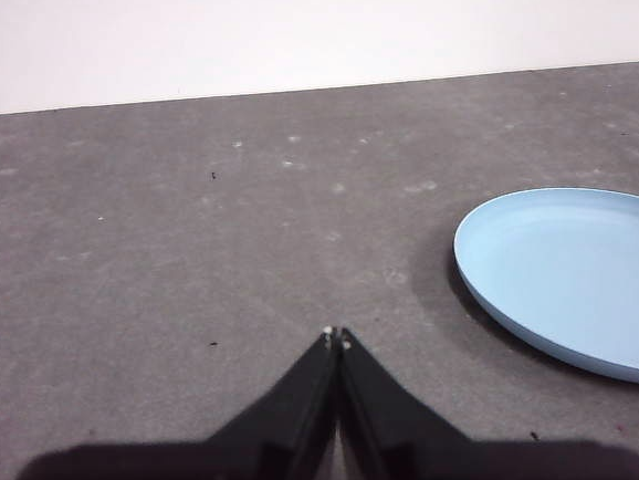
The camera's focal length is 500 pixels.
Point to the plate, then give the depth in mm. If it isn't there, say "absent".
(577, 278), 339mm
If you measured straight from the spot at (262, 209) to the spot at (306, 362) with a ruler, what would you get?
346mm
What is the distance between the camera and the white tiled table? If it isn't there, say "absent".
absent
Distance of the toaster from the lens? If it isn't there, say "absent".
absent
